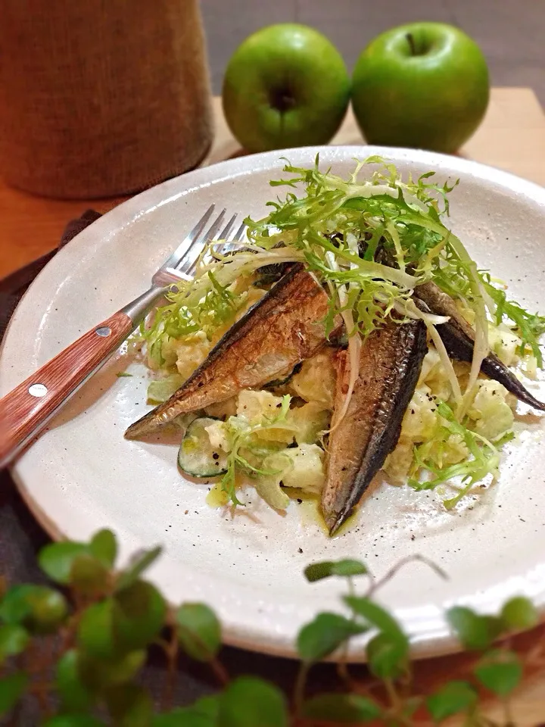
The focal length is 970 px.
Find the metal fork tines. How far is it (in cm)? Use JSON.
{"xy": [197, 248], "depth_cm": 51.9}
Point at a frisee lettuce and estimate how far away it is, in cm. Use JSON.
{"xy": [249, 448], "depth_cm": 43.4}
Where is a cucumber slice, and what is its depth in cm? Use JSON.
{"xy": [200, 451], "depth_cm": 43.7}
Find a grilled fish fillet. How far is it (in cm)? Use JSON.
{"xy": [252, 348], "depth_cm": 44.2}
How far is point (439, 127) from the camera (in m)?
0.615
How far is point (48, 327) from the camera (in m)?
0.454
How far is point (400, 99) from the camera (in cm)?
60.6
